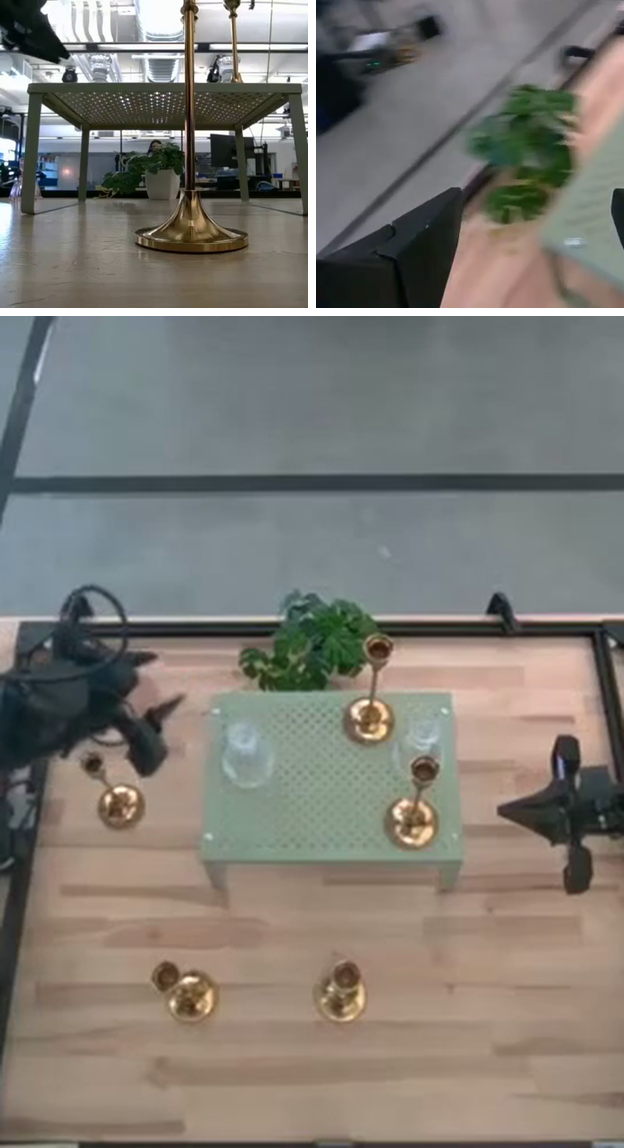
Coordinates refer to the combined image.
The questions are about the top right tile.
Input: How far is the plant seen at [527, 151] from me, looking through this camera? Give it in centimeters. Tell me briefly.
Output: It's 37.0 centimeters away.
